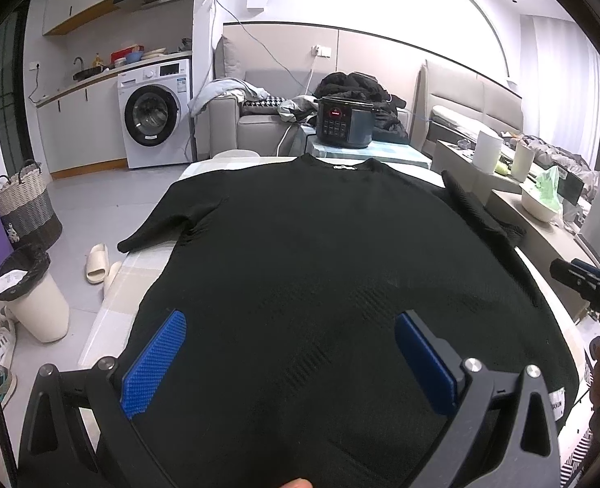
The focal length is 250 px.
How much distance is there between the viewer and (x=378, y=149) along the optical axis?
132.9cm

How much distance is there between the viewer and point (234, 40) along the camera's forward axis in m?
1.989

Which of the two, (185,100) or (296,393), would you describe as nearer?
(296,393)

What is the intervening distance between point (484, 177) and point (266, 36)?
2622 mm

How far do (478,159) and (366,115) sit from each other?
0.678 meters

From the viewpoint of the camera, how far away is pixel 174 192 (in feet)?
1.660

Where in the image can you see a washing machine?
(154, 116)

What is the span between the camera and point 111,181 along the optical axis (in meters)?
1.939

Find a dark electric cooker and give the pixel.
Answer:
(344, 122)

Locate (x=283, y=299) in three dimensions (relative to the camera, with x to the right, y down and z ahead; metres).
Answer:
(-0.021, 0.069, 0.306)

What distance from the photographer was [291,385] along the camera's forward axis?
0.219 meters

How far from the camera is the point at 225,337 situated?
25.5 cm

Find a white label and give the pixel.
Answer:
(557, 405)

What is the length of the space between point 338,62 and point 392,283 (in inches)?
113.42

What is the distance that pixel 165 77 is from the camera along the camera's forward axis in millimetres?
1773

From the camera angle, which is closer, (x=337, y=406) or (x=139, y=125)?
(x=337, y=406)

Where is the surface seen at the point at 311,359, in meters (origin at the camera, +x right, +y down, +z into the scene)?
(0.013, 0.121, 0.244)

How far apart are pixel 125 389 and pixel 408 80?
339.9 cm

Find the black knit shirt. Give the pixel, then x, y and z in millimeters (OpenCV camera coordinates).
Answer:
(317, 275), at (25, 43, 344)

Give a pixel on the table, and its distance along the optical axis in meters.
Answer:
(122, 283), 0.310 meters

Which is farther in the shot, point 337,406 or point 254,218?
point 254,218

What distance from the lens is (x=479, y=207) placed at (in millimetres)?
540
